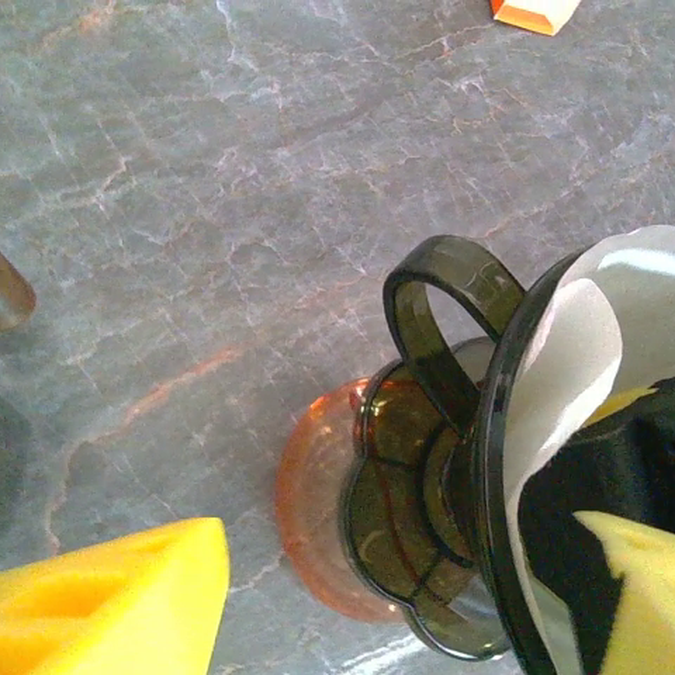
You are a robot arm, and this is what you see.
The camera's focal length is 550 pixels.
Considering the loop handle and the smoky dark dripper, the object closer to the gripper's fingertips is the loop handle.
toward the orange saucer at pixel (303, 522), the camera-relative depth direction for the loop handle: farther
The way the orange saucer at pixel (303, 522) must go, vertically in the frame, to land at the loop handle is up.
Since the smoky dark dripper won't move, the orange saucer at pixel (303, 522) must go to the right in the image to meet it.
